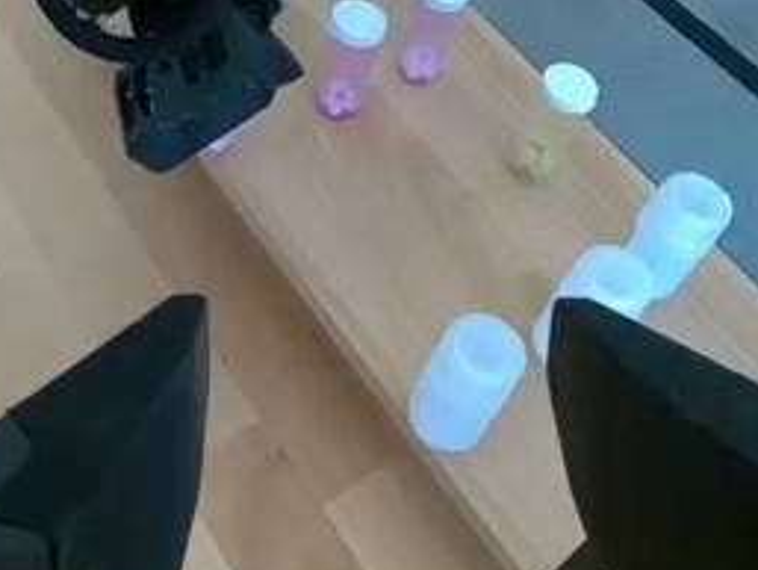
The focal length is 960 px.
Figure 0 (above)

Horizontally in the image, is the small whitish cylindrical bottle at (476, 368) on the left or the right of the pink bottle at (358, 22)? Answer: right
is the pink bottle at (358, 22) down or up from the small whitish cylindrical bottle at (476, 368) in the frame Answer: up
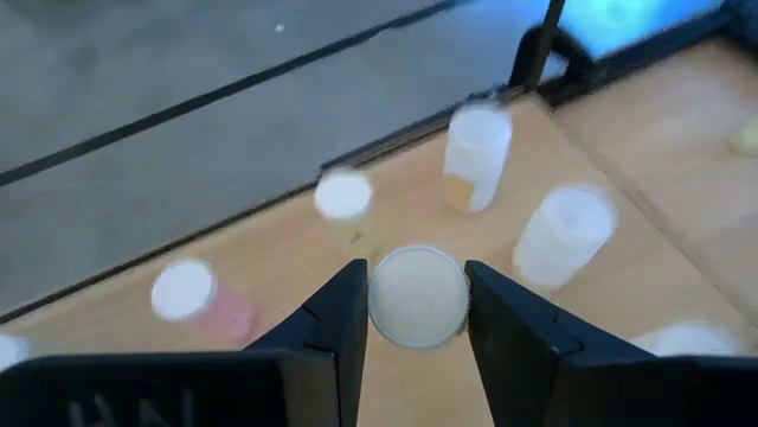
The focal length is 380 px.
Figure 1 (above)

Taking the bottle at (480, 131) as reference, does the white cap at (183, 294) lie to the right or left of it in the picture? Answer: left
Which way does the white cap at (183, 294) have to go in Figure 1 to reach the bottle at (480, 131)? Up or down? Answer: up
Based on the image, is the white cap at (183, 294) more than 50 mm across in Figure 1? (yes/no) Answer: no
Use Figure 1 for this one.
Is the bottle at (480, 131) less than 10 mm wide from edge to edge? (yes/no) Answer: no
